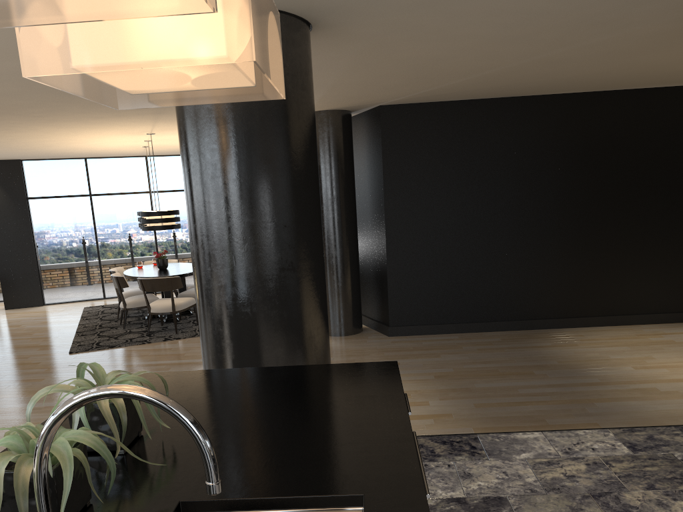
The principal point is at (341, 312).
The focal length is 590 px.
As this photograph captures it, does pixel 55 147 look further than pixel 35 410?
Yes

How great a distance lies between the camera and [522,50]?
4.46 m

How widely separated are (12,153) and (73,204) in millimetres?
1682

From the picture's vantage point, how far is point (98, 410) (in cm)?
161

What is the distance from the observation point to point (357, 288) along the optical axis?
7.45 metres

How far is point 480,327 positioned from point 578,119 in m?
2.63

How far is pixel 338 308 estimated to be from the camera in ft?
24.2

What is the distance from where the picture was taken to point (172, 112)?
21.1 feet

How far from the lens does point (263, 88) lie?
6.10ft

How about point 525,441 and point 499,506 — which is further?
point 525,441

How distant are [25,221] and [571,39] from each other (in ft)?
33.1

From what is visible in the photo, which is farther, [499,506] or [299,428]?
[499,506]

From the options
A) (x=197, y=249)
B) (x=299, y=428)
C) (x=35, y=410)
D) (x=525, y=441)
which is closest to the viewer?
(x=299, y=428)

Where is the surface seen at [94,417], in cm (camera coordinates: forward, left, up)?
(161, 68, -29)

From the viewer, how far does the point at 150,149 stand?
1027cm

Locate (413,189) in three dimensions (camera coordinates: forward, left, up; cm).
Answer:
(693, -84, 145)

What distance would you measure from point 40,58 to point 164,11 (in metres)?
0.55

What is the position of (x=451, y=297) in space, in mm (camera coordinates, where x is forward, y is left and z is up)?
(7163, -1335, 179)

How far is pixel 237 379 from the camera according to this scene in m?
2.24

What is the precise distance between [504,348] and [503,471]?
3418 millimetres

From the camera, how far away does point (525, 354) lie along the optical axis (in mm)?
6169

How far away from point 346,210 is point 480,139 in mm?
1761

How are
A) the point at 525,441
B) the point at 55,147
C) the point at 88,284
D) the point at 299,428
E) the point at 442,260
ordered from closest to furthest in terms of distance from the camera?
1. the point at 299,428
2. the point at 525,441
3. the point at 442,260
4. the point at 55,147
5. the point at 88,284
